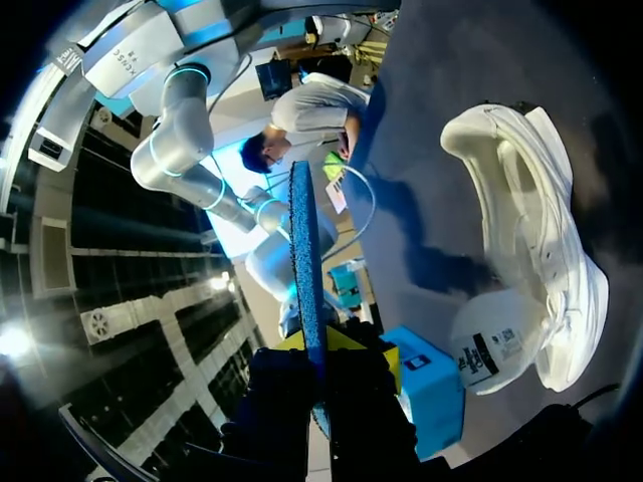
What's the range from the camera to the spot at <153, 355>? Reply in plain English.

The estimated depth of the spot at <153, 355> from the camera is 286.6 centimeters.

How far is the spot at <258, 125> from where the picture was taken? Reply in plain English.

The spot at <258, 125> appears at a camera distance of 214.5 centimeters.

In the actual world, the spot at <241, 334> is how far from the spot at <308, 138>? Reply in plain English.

The vector from the spot at <241, 334> to the spot at <308, 138> has a length of 659.0 centimeters.

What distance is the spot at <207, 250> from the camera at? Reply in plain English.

Looking through the camera, the spot at <207, 250> is about 599.4 centimeters away.

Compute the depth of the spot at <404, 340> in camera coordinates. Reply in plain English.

Measured from the camera, the spot at <404, 340> is 56.5 centimeters away.

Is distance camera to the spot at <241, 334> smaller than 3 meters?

no

